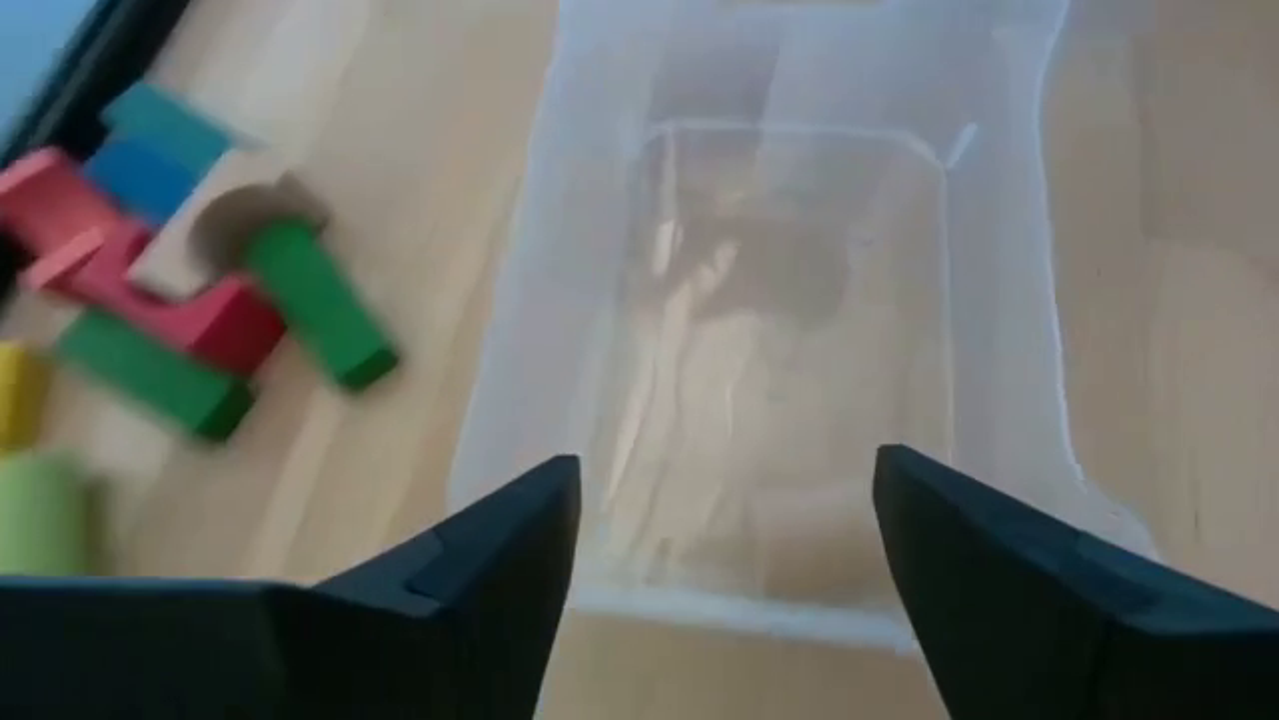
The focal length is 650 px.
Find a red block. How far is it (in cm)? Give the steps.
Location: (54, 209)
Edges: (17, 237), (80, 178)
Size in pixels = √((80 − 17)² + (237 − 178)²) = 86 px
Actual size ≈ 3.2 cm
Depth = focal length × actual size ÷ size in pixels = 650 × 3.2 ÷ 86 = 24.2 cm
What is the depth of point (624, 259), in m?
0.244
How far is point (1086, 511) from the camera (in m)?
0.198
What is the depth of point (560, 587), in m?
0.092
